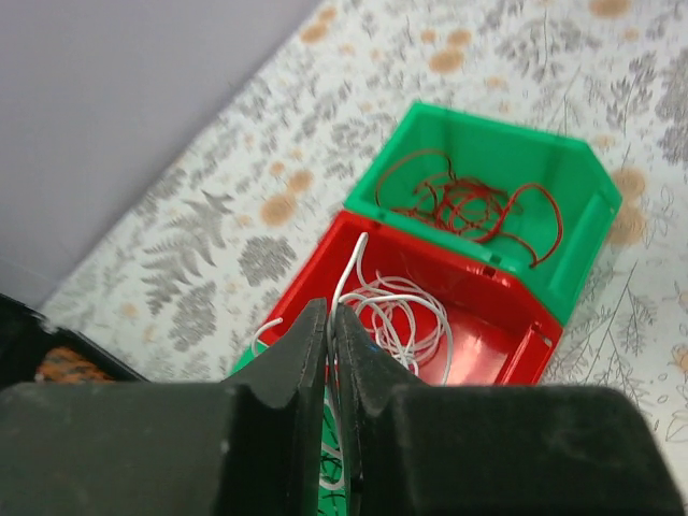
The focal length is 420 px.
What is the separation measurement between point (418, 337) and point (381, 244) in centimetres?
8.5

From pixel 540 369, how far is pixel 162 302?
357 mm

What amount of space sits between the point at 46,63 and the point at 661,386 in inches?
22.70

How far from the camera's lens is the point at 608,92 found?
1.341ft

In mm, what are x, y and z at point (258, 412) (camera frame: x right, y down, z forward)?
(-8, 15, 41)

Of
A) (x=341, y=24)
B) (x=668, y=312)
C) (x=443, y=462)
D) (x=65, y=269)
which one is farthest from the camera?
(x=341, y=24)

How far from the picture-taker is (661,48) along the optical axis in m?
0.416

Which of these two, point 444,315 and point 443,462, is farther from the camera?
point 444,315

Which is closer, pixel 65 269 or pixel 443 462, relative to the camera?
pixel 443 462

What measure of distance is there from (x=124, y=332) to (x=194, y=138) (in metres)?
0.264

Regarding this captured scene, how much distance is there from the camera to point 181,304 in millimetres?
433

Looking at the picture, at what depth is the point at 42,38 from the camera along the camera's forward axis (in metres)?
0.380

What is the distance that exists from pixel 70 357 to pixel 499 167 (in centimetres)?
42.4

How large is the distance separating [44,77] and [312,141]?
0.268m

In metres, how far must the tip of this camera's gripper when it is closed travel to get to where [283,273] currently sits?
0.271

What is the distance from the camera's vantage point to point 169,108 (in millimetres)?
507

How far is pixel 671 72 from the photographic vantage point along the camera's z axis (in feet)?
1.314

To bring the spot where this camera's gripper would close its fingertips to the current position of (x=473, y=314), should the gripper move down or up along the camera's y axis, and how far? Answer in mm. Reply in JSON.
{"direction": "down", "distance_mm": 24}

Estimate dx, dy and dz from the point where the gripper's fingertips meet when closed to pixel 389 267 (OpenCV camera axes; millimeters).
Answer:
(45, -14, 191)

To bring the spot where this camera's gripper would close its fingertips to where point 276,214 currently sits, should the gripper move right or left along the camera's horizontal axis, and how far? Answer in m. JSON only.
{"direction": "left", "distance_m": 0.062}

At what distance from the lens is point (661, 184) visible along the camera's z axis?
35.4 cm

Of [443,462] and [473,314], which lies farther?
[473,314]

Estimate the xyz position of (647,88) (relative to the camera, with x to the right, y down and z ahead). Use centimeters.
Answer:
(29.9, -16.6, 39.9)

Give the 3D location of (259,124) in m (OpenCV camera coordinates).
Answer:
(-0.095, -0.172, 0.526)

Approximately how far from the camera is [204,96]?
1.765 feet

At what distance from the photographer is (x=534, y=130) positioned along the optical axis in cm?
31.9

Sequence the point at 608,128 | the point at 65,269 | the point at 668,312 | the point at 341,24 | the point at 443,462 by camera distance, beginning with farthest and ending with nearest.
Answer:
1. the point at 341,24
2. the point at 65,269
3. the point at 608,128
4. the point at 668,312
5. the point at 443,462
